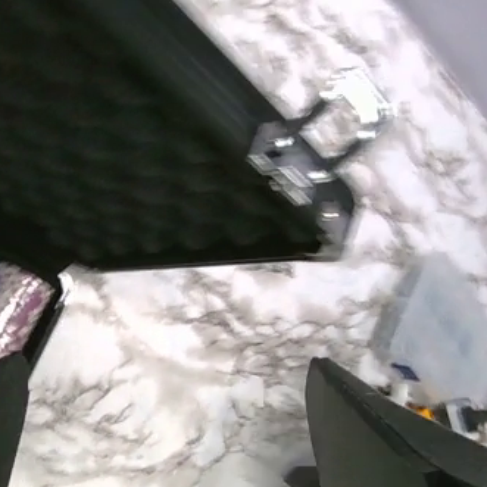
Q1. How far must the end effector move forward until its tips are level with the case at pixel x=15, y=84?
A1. Around 11 centimeters.

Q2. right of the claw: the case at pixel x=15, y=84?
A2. No.

